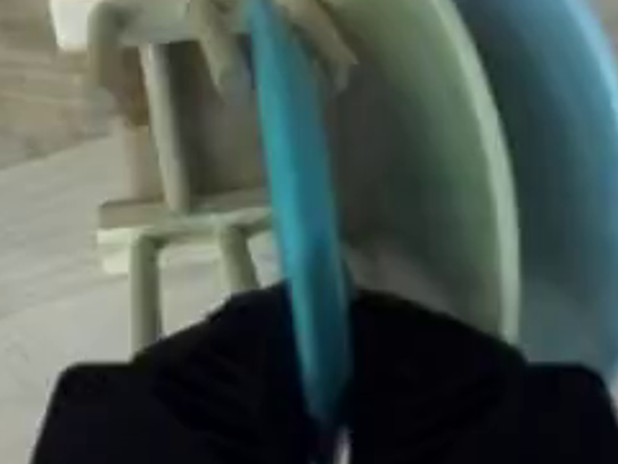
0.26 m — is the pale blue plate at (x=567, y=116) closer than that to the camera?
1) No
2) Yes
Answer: 2
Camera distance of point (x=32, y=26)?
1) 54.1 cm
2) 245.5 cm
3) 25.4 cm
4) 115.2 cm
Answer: 3
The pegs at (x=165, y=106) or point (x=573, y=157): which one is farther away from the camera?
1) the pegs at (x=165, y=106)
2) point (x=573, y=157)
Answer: 1
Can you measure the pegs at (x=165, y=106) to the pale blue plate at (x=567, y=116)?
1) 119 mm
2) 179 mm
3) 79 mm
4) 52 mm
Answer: 1
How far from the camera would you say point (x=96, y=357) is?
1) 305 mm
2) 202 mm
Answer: 1
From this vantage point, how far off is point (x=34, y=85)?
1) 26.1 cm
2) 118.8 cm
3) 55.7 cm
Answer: 1
